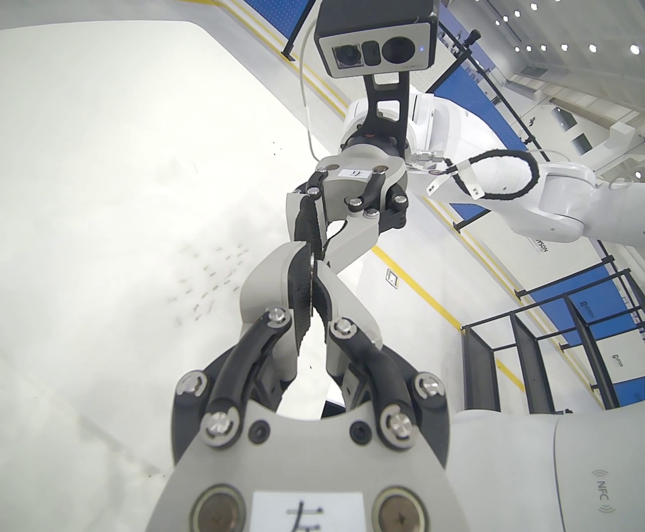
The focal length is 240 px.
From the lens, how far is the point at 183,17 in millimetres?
1711

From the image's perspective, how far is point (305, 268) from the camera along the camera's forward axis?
11.3cm

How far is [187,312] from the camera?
9.22 inches

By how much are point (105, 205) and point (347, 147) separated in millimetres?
246

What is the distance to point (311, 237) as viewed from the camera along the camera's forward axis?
0.518 ft

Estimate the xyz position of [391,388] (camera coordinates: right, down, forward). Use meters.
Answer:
(0.022, 0.034, 0.065)

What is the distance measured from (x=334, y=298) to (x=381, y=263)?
1.865m

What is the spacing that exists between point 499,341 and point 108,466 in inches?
125.74

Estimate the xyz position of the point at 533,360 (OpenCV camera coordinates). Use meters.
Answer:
(1.550, 0.661, 1.598)

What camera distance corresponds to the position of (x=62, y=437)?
147 mm

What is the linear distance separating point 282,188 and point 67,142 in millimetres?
273

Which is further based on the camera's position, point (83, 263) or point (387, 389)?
point (83, 263)

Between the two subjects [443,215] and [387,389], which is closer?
[387,389]

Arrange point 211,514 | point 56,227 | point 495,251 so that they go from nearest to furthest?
point 211,514 → point 56,227 → point 495,251

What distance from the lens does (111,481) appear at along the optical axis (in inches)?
6.01

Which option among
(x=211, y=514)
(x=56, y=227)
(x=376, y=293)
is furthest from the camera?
(x=376, y=293)

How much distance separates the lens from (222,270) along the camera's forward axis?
10.85 inches

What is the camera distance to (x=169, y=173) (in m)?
0.290

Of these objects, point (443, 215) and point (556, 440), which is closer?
point (556, 440)

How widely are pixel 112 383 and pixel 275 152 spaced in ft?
1.353

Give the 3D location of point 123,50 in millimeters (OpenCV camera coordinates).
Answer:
(-284, -325, 325)

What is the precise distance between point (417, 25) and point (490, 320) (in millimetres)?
2406

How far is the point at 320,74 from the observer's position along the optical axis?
2645 mm
